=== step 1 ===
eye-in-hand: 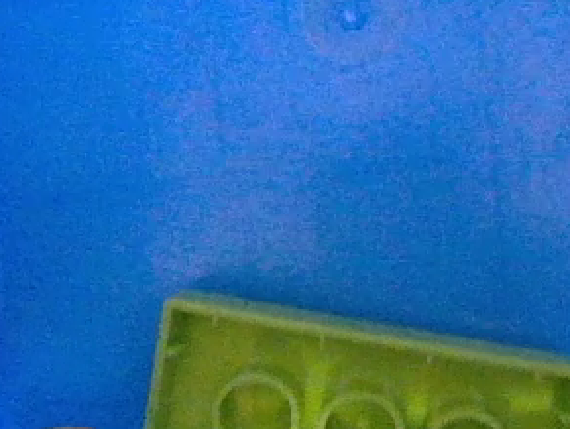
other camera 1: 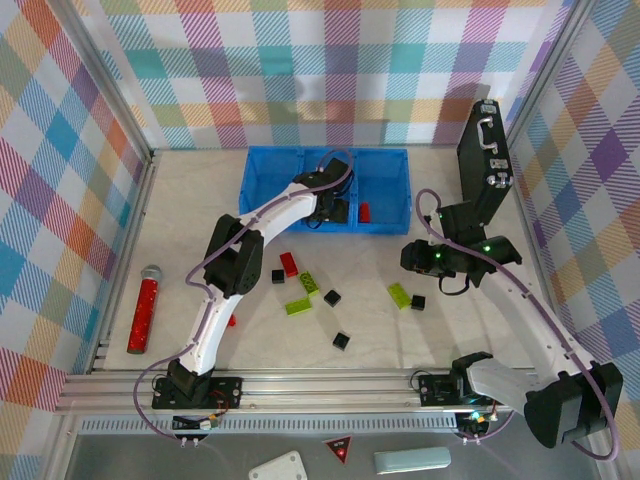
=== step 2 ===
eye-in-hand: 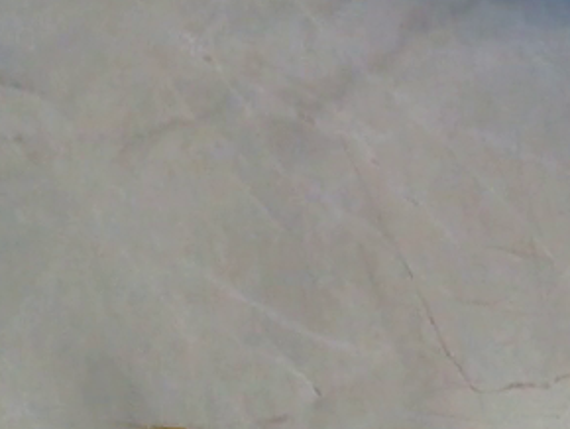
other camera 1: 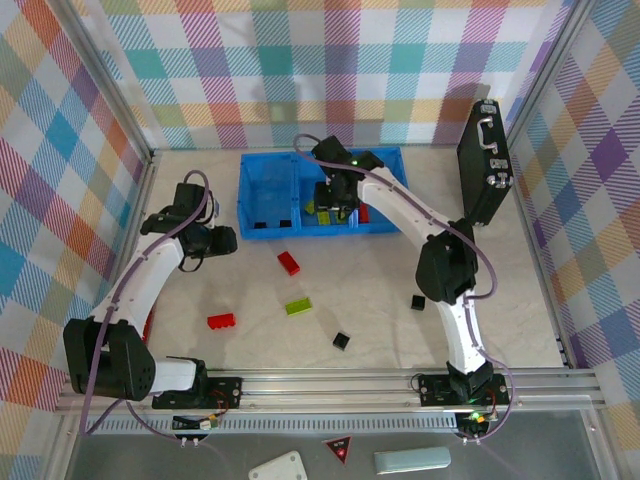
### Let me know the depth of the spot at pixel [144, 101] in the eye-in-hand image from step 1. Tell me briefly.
Roughly 12.6cm from the viewpoint.

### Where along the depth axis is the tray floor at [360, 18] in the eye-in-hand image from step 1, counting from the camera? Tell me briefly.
Looks like 12.1cm.

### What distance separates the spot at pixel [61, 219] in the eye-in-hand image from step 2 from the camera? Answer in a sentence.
It's roughly 22.5cm from the lens.

